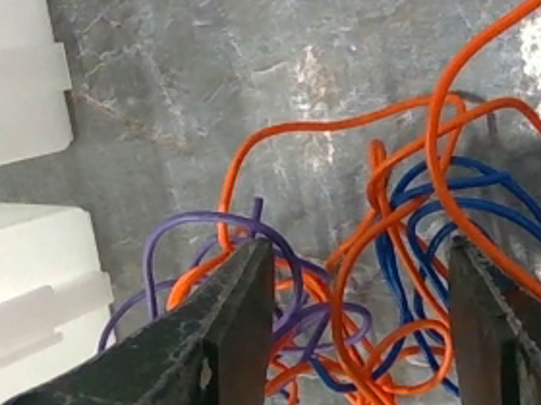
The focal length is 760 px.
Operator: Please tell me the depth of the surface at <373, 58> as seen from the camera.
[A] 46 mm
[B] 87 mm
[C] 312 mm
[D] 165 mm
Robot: D
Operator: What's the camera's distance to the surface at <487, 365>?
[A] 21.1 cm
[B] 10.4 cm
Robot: B
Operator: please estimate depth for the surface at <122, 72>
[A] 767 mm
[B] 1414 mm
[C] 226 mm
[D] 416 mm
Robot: C
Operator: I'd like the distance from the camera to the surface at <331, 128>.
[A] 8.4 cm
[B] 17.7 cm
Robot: B
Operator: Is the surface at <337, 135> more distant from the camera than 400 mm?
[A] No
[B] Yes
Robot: A
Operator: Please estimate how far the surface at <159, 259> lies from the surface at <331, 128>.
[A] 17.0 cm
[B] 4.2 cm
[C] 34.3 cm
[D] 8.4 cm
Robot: D
